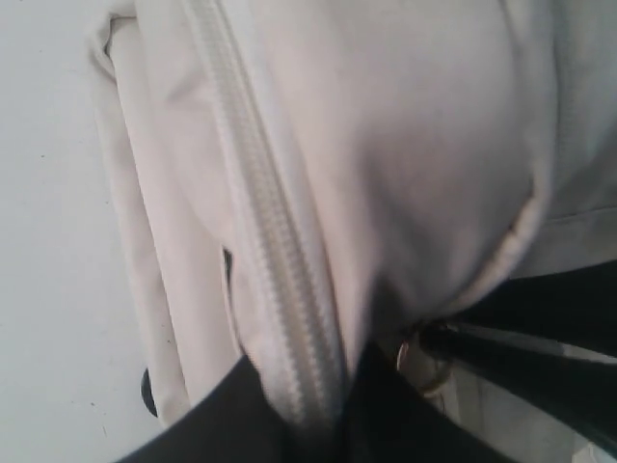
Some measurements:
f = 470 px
From where the picture was taken, the point at [299, 138] is about 3.5 inches away.
The point at [356, 316] sits 3.3 inches from the camera.
The point at [357, 354] has a depth from the camera of 3.3 inches.
Relative to the camera, the point at [376, 355] sits at a depth of 3.6 inches.
Seen from the camera, the point at [266, 262] lies at a depth of 3.1 inches.
The 3D distance between the point at [376, 355] and the point at [356, 316] comes to 0.4 inches.
The point at [251, 372] sits 3.3 inches from the camera.
The point at [351, 141] sits 3.6 inches from the camera.
